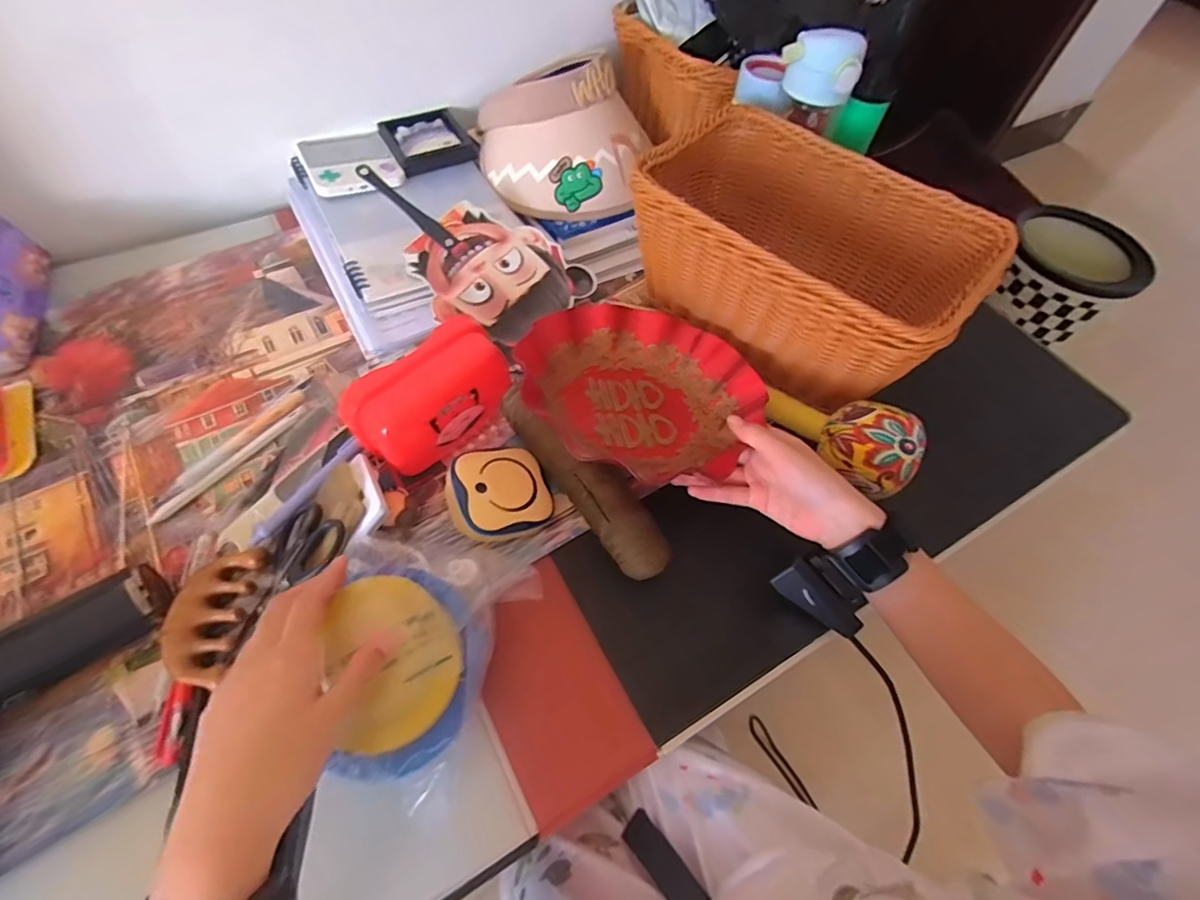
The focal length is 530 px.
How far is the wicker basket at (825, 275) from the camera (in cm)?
50.6
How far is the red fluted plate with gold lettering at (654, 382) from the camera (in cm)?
45.6
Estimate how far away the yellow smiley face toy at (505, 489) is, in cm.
42.4
